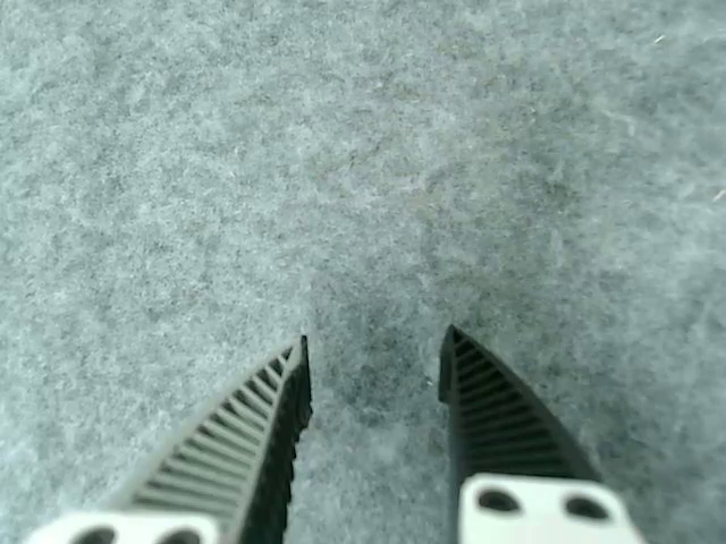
does the surface at (506, 90) exceed 0.3 m in distance from the camera
Format: JSON -> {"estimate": false}
Depth check: is the surface at (225, 465) in front of the surface at (562, 50) from the camera's point of view? Format: JSON -> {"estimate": true}
Determine whether the surface at (720, 319) is located at a distance greater than 0.2 m from the camera. Format: JSON -> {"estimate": false}
Give me the range from the camera to the surface at (276, 86). (in metres) Format: JSON -> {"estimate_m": 0.165}
Where along the depth axis is the surface at (540, 236), counting from the camera? (in metres) Format: JSON -> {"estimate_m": 0.137}
